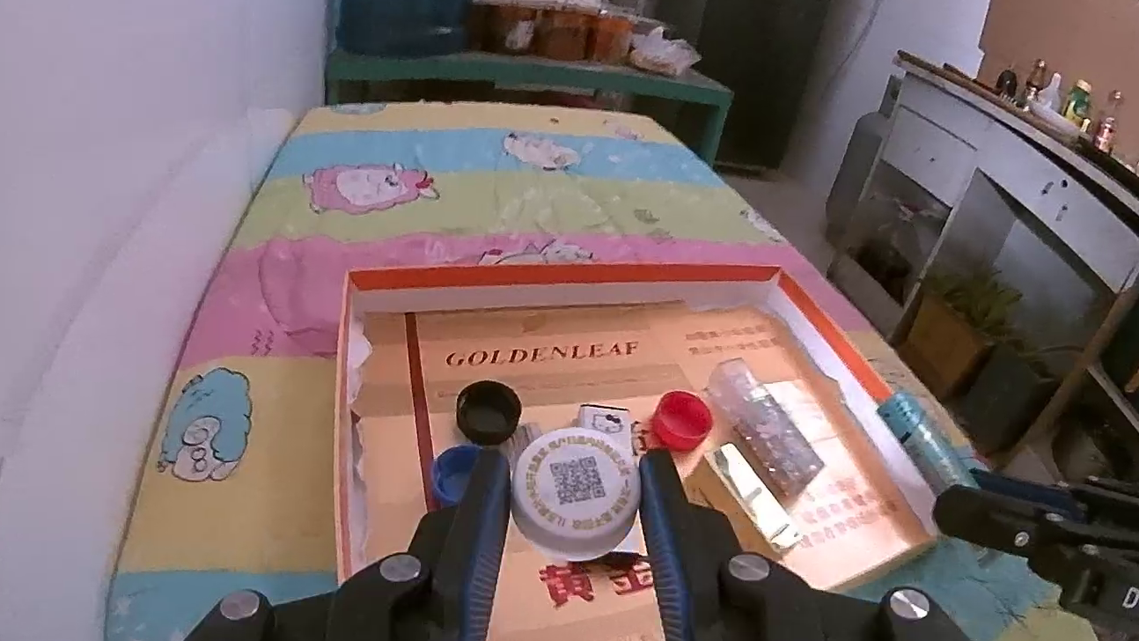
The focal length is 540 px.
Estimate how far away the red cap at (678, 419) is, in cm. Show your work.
Physical size ~ 3.0 cm
Opposite edges: (656, 408), (708, 434)
Size in the image = sqrt((708 - 656)**2 + (434 - 408)**2) = 58 px
Depth = focal length * physical size / size in the image = 540 * 3.0 / 58 = 27.9 cm
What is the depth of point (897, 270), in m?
1.405
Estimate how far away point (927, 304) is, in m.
1.210
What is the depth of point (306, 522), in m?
0.197
